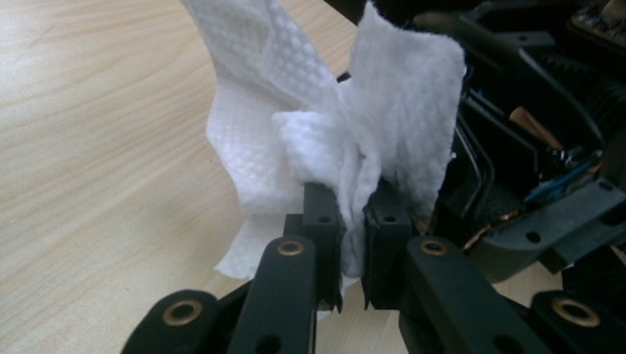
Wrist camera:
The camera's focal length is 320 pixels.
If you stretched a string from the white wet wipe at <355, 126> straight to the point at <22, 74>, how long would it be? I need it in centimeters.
19.4 cm
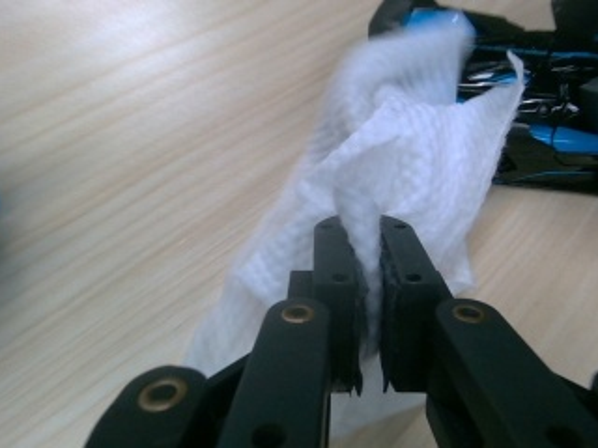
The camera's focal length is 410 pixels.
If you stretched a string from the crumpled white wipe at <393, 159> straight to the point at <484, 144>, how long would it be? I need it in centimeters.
3.2 cm
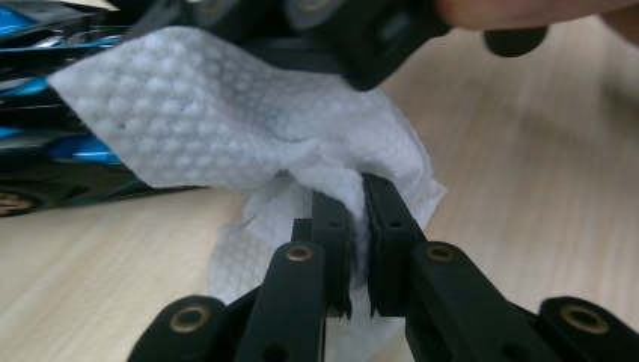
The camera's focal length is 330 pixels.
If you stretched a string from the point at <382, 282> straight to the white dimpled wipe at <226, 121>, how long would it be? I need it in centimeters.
4.5 cm
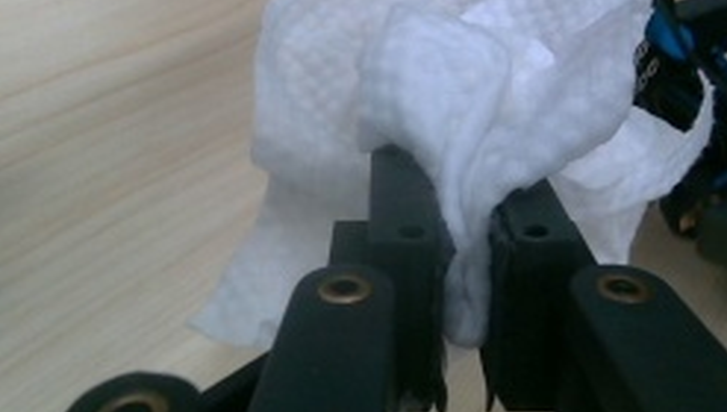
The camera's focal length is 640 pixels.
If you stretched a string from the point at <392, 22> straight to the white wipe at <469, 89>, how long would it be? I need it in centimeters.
1.7 cm
